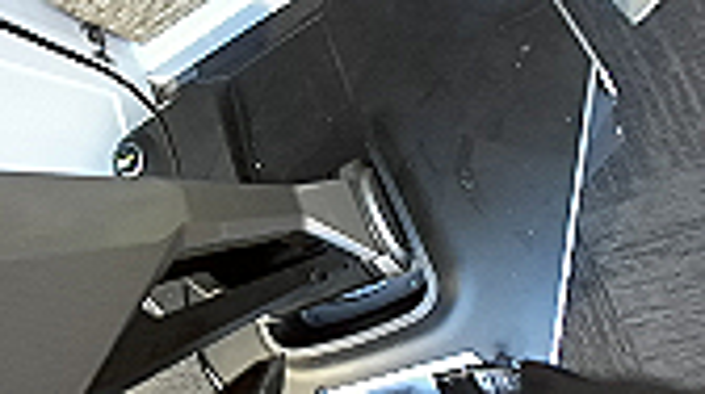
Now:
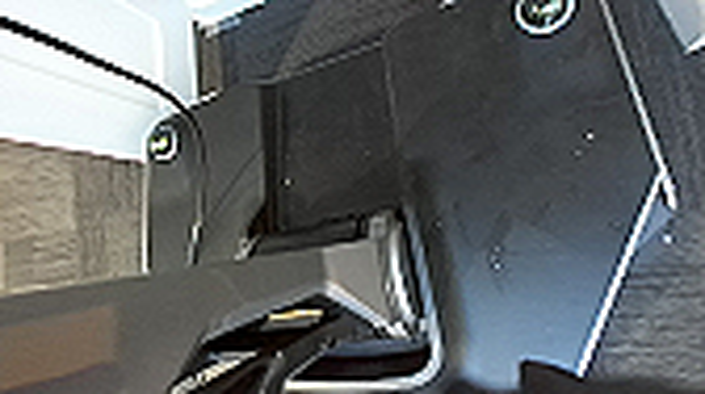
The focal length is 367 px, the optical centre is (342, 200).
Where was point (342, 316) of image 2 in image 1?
[326, 251]
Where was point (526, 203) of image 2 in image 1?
[482, 122]
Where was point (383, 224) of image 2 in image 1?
[352, 168]
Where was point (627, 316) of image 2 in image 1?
[609, 225]
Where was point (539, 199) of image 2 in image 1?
[492, 115]
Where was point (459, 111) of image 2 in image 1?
[402, 55]
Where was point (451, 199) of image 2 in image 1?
[412, 137]
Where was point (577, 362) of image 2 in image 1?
[560, 257]
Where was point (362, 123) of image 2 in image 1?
[317, 94]
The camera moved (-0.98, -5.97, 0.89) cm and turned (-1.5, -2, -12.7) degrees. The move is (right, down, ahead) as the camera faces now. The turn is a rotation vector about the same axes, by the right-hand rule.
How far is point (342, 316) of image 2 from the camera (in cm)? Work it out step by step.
In image 1: (326, 251)
Lens distortion: small
Without the rotation = (326, 251) rotated by (1.5, 2, 12.7) degrees = (329, 238)
Parallax in y = 238 − 316 = -78 px
Pixels from centre = 238 − 200 = 38 px
Depth = (focal length × move down − pixels from centre × move ahead) ÷ parallax = (367 × (-5.97) − 38 × 0.89) ÷ (-78) = (-2190.99 − 33.82) ÷ (-78) = -2224.81 ÷ (-78) = 28.5 cm
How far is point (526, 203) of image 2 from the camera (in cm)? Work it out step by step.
In image 1: (482, 122)
Lens distortion: small
Without the rotation = (482, 122) rotated by (1.5, 2, 12.7) degrees = (513, 146)
Parallax in y = 146 − 203 = -57 px
Pixels from centre = 146 − 200 = -54 px
Depth = (focal length × move down − pixels from centre × move ahead) ÷ parallax = (367 × (-5.97) − (-54) × 0.89) ÷ (-57) = (-2190.99 − (-48.06)) ÷ (-57) = -2142.93 ÷ (-57) = 37.6 cm
